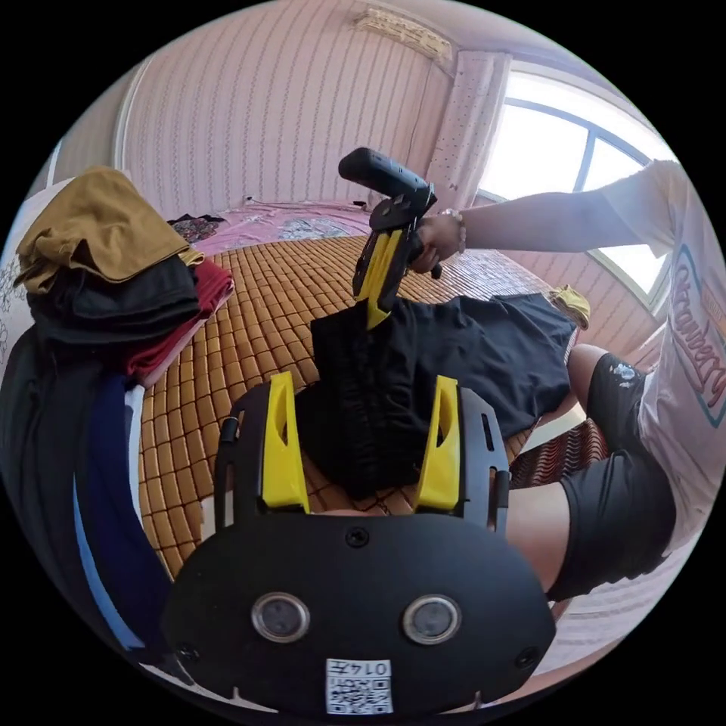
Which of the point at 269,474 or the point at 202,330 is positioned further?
the point at 202,330

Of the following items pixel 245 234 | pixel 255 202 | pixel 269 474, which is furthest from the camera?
pixel 255 202

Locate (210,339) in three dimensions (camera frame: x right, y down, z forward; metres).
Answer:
(-0.276, -0.052, 0.312)

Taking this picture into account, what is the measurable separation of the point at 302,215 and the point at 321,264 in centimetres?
79.2

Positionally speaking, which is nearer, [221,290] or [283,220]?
[221,290]

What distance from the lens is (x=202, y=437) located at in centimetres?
20.9

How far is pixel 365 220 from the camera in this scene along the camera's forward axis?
3.572 ft

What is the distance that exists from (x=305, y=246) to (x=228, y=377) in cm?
60.6

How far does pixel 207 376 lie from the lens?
10.43 inches

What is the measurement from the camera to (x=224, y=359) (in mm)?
291

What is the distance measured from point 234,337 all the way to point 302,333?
12.3cm

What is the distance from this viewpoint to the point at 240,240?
65.9 cm

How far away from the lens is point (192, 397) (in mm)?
239

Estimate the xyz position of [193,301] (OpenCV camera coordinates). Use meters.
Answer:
(-0.239, -0.093, 0.224)

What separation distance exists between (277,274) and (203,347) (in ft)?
0.941

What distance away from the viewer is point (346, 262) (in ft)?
2.000

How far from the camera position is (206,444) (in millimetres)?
205

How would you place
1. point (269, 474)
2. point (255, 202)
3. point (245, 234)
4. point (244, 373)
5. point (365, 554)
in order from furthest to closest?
point (255, 202) → point (245, 234) → point (244, 373) → point (269, 474) → point (365, 554)

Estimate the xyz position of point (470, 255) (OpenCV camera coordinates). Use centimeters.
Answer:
(58.1, -64.5, 103.0)

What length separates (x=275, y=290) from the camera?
43.9 cm

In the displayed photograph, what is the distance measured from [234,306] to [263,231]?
634 mm

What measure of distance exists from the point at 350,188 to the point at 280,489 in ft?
7.922

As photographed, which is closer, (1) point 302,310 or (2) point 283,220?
(1) point 302,310
